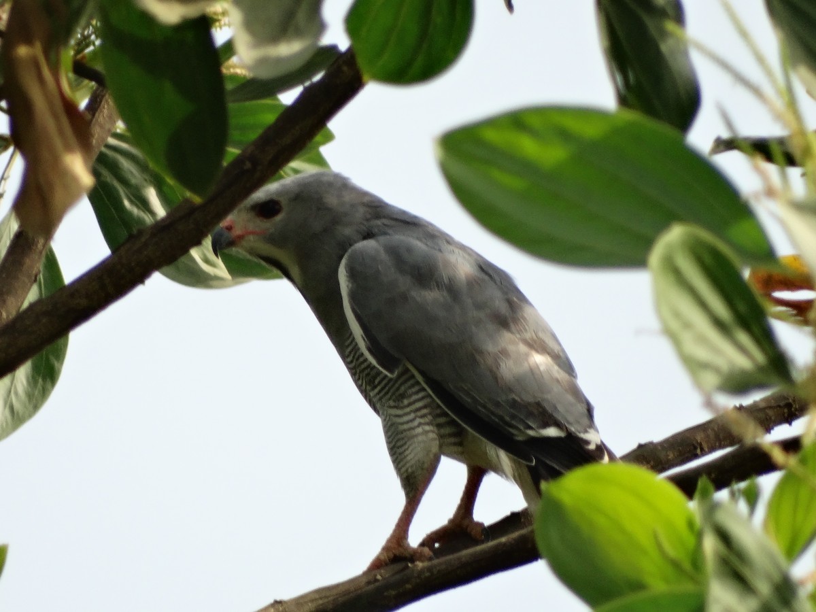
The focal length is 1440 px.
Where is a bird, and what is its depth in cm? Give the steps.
Position in the image: (423, 343)
Opposite edges: (280, 180), (544, 481)
Size in pixels = √((544 - 280)² + (481 - 180)²) = 400 px
Real size ≈ 25.0 cm
Depth = focal length × real size / size in pixels = 1440 × 25.0 / 400 = 90.0 cm
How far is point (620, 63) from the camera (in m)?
0.545
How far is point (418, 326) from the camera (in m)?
0.893
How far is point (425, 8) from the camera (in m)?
0.526
